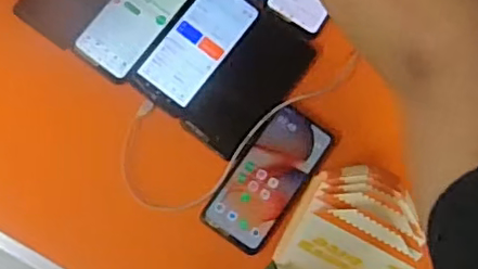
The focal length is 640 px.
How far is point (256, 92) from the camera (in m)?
0.750
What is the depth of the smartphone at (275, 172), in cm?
74.2
